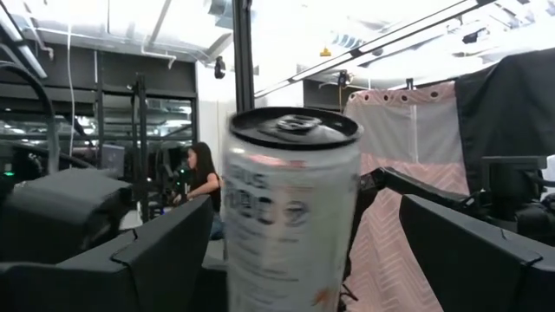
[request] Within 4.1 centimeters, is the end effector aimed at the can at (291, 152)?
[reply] yes
